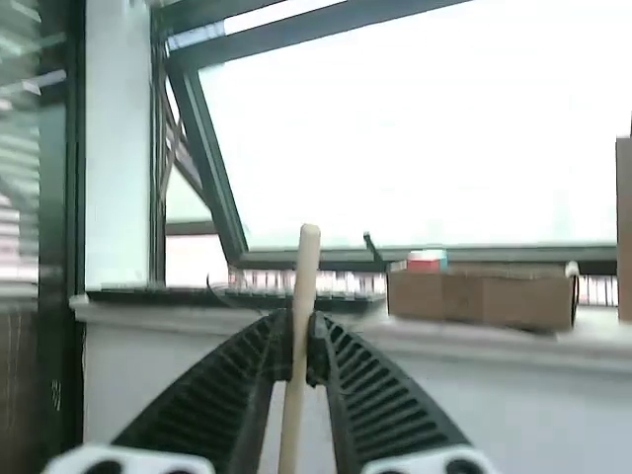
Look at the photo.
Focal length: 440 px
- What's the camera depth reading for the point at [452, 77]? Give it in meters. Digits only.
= 0.718
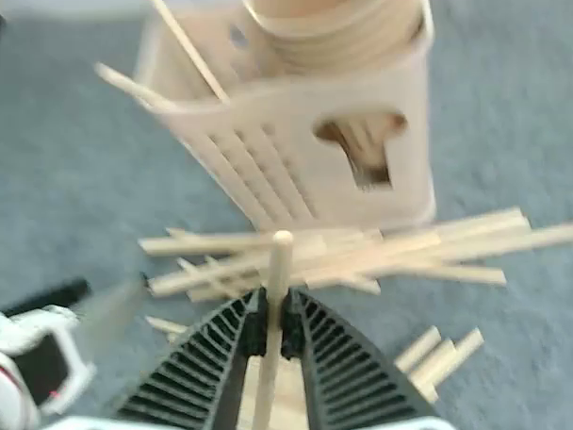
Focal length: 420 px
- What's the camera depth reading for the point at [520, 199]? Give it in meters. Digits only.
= 0.296
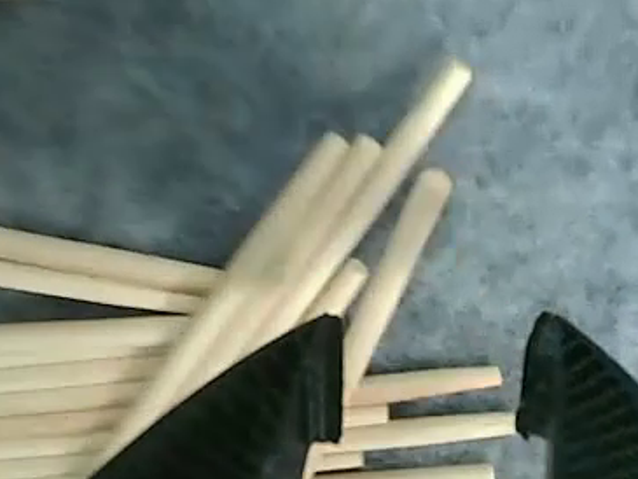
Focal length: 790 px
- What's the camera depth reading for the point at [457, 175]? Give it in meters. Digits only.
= 0.138
